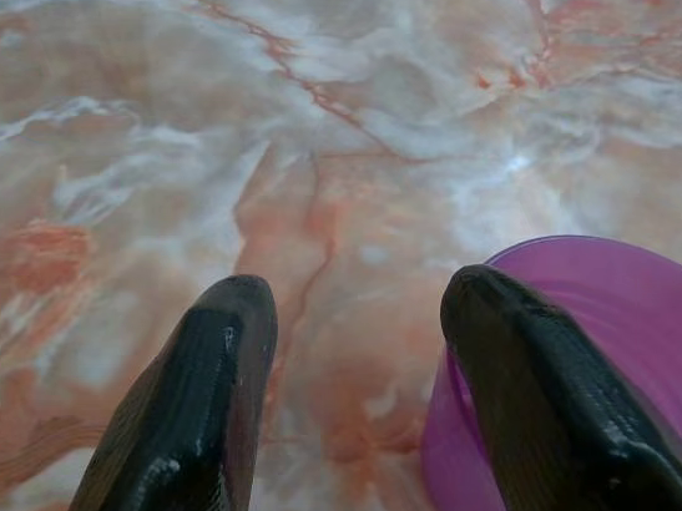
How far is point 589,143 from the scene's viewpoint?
0.902ft

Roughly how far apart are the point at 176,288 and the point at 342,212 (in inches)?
3.20

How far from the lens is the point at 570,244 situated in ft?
0.45

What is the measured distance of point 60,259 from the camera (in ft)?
0.68

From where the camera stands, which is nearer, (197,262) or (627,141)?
(197,262)

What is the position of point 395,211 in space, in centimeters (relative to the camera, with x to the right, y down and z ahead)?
(2.5, -2.0, 23.5)

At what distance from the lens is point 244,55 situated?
308mm

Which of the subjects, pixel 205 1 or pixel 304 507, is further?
pixel 205 1

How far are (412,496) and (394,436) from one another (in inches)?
0.75

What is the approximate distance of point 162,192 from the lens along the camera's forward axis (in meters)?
0.23

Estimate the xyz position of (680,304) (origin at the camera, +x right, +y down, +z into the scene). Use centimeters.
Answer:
(8.4, 1.2, 12.7)

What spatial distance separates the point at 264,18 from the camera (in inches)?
13.29

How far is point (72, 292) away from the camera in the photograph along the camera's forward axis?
196 millimetres

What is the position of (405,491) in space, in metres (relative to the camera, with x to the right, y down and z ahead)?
(0.020, 0.075, 0.160)

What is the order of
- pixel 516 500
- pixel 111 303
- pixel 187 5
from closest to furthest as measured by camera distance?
pixel 516 500 → pixel 111 303 → pixel 187 5

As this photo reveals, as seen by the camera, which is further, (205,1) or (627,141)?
(205,1)

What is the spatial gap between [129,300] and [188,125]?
0.366ft

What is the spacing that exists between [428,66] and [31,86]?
23.3 centimetres

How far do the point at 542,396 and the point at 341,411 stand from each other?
117mm

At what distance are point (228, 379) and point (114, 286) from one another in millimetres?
156

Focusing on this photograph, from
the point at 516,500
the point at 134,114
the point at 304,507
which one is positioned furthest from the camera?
the point at 134,114

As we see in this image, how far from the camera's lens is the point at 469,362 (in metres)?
0.10

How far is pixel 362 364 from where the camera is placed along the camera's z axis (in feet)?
0.61
